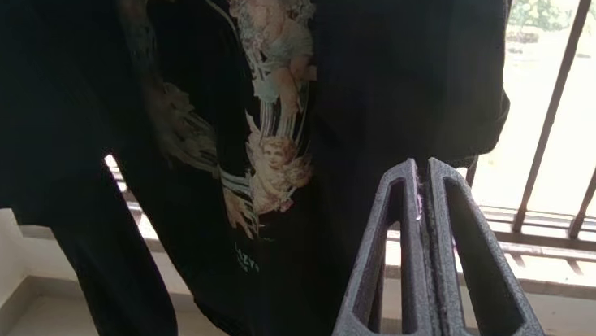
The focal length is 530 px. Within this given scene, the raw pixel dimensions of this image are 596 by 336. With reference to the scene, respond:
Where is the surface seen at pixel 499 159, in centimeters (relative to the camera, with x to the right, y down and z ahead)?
(47.2, -2.0, 118.3)

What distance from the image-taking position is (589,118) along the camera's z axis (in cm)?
106.2

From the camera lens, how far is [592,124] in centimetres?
106.7

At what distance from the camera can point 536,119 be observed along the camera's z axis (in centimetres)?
109.7

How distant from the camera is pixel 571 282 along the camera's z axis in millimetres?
1126

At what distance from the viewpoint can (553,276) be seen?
114.2 cm

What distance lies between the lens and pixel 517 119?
1111mm

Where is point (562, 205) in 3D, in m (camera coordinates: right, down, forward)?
(0.647, 0.090, 1.211)

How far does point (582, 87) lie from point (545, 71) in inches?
3.41

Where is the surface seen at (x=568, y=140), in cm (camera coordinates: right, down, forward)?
(60.2, -6.4, 110.5)

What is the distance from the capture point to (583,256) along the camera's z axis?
1.171m

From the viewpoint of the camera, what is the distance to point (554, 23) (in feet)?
3.193

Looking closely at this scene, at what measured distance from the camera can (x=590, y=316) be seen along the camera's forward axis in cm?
119.4
